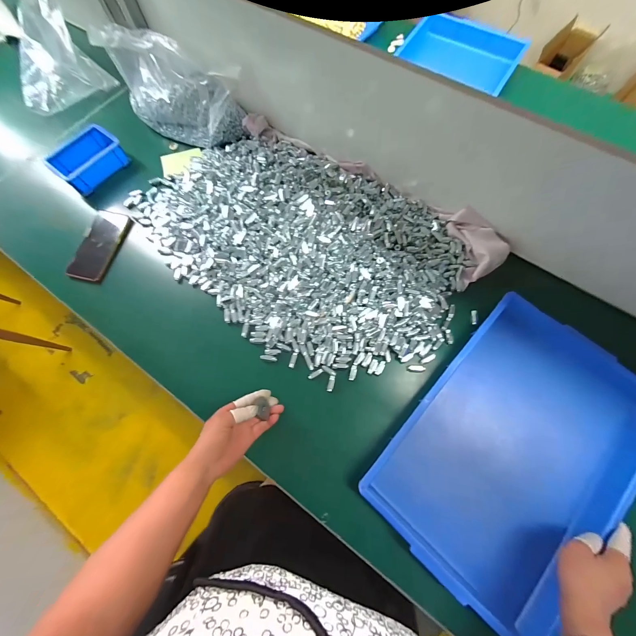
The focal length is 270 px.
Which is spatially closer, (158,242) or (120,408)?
(158,242)

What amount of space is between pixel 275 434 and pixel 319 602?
304 mm

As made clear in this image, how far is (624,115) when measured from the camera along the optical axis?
0.72m

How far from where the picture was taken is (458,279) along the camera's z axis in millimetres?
545

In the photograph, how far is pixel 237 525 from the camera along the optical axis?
2.124 ft

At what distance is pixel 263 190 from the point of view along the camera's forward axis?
54.3 centimetres

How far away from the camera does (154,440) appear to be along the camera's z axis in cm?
117.7

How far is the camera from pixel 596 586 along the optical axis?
318 millimetres

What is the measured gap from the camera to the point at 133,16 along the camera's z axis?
632 mm

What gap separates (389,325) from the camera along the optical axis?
0.51 metres

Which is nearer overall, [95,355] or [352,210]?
[352,210]

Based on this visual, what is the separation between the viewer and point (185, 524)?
330 millimetres

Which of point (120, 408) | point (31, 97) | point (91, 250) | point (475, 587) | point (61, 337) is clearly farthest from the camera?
point (61, 337)

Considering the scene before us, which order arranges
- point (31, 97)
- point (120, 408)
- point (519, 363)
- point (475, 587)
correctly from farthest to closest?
point (120, 408), point (31, 97), point (519, 363), point (475, 587)

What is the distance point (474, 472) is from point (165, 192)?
83.2cm

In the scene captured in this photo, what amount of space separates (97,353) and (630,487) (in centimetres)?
180.8

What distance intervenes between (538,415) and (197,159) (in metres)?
0.87

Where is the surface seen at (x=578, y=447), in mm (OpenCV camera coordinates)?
(417, 207, 440)

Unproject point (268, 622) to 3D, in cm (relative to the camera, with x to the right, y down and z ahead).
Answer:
(-3.0, 18.9, 17.0)

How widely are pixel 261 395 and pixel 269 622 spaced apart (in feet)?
0.94

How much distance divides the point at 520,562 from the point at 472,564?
7.3 cm

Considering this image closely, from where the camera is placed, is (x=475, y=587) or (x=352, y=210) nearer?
(x=475, y=587)

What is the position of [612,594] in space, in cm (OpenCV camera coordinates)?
(33.6, 31.6, 31.3)
